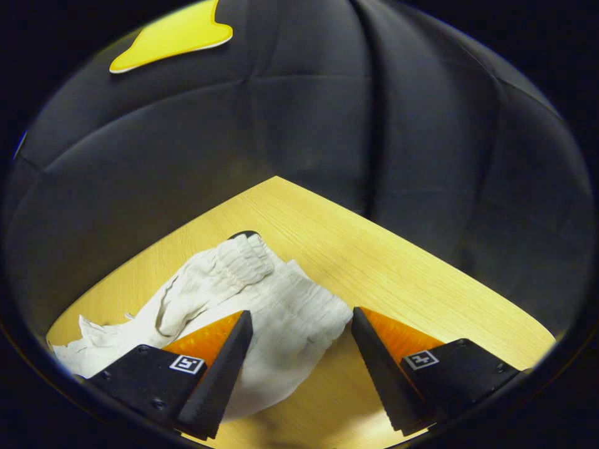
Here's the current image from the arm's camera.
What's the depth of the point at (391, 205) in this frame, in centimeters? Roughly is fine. 43 centimeters
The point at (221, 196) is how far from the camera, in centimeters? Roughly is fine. 32 centimeters
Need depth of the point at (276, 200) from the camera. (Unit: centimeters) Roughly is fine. 30 centimeters
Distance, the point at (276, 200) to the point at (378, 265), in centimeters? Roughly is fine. 19 centimeters
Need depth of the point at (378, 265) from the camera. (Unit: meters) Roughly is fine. 0.18 meters
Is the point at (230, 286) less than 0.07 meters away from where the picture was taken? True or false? False
